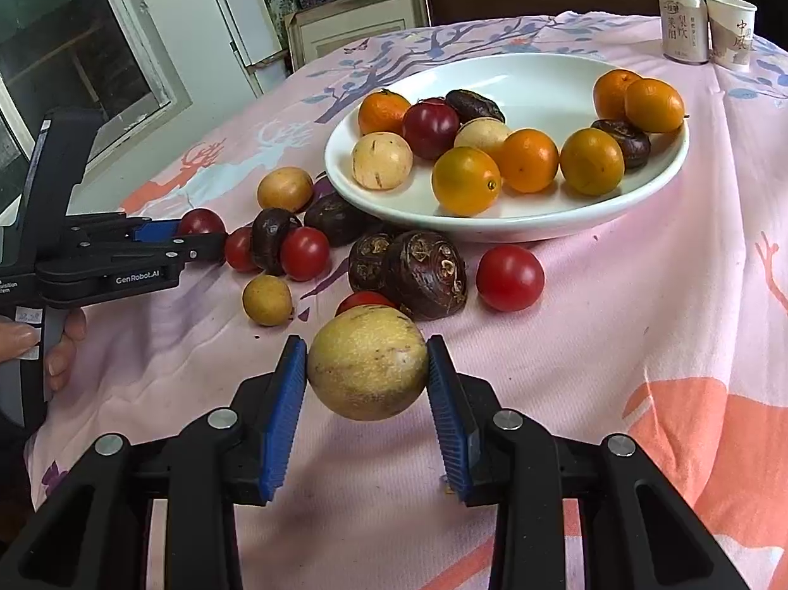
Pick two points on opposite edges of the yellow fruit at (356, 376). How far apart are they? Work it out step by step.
Physical size ≈ 3.9 cm
Opposite edges: (329, 409), (408, 317)
Apparent size = sqrt((408 - 329)^2 + (409 - 317)^2) = 121 px
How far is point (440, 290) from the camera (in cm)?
16.3
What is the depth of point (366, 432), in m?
0.14
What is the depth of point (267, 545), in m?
0.11
